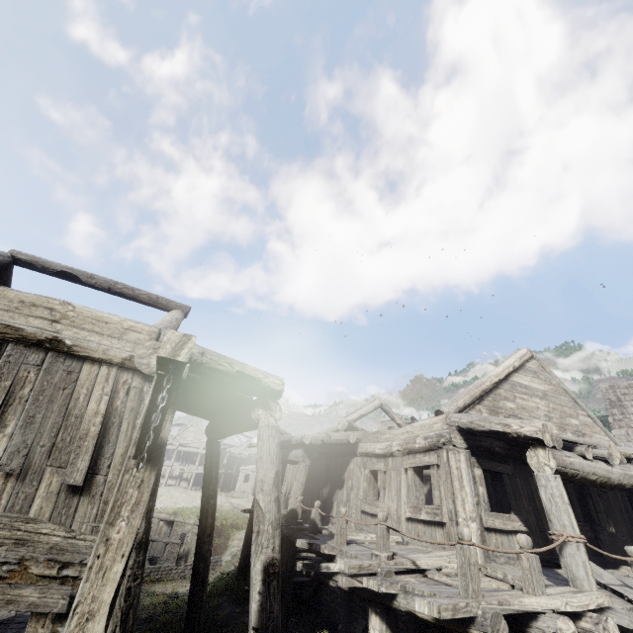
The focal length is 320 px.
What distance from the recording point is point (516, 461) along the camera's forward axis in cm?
865

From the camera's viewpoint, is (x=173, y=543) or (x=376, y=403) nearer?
(x=376, y=403)

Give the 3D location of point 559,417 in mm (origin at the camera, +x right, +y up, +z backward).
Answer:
(8079, -3373, -10531)

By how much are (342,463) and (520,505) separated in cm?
616

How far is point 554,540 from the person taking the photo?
5387 mm

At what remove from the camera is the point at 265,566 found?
15.6ft

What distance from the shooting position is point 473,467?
24.7 ft

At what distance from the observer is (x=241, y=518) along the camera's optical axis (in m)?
26.1

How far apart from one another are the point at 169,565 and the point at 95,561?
23361 mm

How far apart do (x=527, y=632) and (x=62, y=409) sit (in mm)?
6993

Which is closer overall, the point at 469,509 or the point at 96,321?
the point at 96,321

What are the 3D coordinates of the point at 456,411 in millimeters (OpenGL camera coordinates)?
(3845, -2622, -8695)

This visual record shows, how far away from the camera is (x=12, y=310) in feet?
15.5

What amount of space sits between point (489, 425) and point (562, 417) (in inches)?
232

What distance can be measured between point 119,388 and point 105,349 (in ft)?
2.12

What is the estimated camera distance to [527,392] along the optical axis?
410 inches

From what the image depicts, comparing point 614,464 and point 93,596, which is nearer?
point 93,596

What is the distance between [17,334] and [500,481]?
10.5 metres

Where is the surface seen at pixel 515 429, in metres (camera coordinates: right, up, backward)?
(4.16, -2.36, -6.60)

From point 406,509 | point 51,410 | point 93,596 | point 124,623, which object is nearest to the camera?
point 93,596

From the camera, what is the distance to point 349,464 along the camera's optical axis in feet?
39.4

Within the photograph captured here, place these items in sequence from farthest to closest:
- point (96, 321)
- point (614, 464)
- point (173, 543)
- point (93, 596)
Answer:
point (173, 543) > point (614, 464) > point (96, 321) > point (93, 596)

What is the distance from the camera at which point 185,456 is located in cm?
4497
